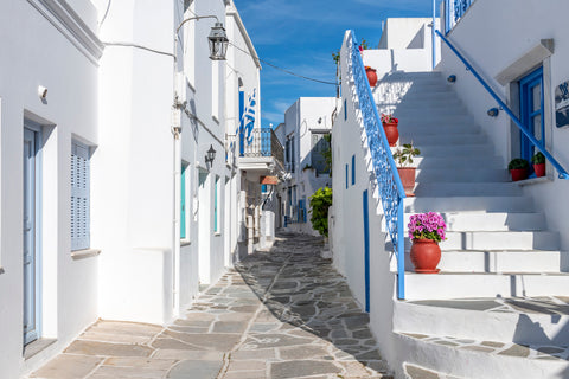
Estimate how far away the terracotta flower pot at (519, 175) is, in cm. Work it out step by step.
Edge pixels: (510, 174), (527, 174)
True size ≈ 22.1 cm
Size in the image = 527 - 510 = 17 px
Focal length ≈ 570 px
Distance = focal length · true size / size in the image = 570 · 22.1 / 17 = 741.0 cm
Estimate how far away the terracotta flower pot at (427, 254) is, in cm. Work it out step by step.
Edge pixels: (425, 238), (425, 273)
True size ≈ 33.0 cm
Size in the image = 273 - 238 = 35 px
Distance = focal length · true size / size in the image = 570 · 33.0 / 35 = 537.4 cm
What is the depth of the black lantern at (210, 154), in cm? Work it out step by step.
Edge pixels: (212, 144), (206, 162)
True size ≈ 36.8 cm
Size in the image = √((212 - 206)² + (162 - 144)²) = 19 px
Distance = focal length · true size / size in the image = 570 · 36.8 / 19 = 1104.0 cm
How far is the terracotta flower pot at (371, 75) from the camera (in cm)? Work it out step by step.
Edge pixels: (369, 66), (374, 87)
True size ≈ 39.4 cm
Size in the image = √((374 - 369)² + (87 - 66)²) = 22 px
Distance = focal length · true size / size in the image = 570 · 39.4 / 22 = 1020.8 cm
